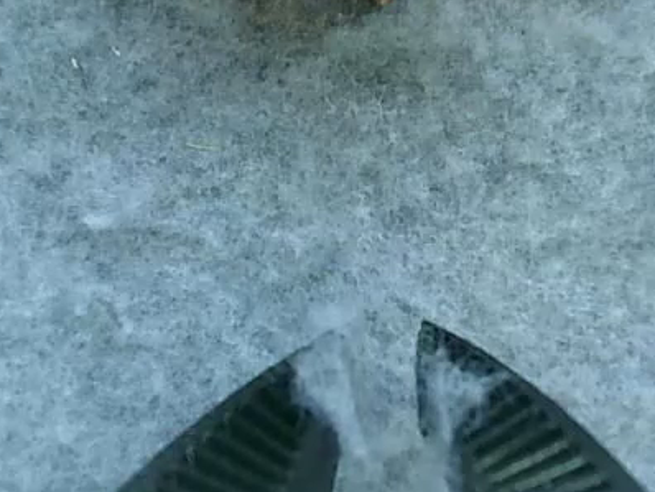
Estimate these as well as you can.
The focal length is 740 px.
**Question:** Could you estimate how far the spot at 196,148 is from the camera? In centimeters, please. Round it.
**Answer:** Close to 14cm.

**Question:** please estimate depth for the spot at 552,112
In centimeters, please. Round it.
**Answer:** That's 13cm.

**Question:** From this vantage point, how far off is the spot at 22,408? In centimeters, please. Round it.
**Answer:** Looks like 15cm.

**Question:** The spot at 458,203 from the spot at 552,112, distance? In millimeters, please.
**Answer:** Roughly 24mm.

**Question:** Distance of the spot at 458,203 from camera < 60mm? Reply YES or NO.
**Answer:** NO.

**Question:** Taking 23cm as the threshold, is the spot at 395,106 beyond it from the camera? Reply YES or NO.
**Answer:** NO.

